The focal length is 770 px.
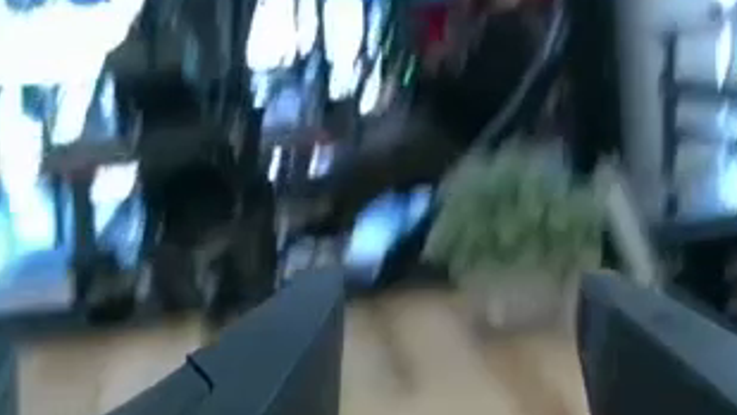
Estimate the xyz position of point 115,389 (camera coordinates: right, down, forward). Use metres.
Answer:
(-0.179, 0.129, 0.560)

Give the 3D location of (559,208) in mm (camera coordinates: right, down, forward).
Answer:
(167, 1, 670)

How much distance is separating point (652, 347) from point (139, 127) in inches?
18.12

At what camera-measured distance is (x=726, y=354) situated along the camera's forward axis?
76 millimetres

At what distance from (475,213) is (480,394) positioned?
0.668ft

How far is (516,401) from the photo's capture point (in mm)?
489

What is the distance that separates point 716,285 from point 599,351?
82.9 cm

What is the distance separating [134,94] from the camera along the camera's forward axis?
19.76 inches

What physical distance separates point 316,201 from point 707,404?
1.616 feet

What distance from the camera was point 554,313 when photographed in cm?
60.9

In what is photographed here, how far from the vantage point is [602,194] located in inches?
31.99

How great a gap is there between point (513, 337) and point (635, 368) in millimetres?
502

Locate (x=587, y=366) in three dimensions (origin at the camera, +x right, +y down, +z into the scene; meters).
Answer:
(0.028, 0.020, 0.099)

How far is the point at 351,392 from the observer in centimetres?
51.8

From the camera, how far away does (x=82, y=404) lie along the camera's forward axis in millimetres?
540

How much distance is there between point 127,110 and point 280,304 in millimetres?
441

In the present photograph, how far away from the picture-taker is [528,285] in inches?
25.84

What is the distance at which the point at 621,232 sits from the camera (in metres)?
0.782
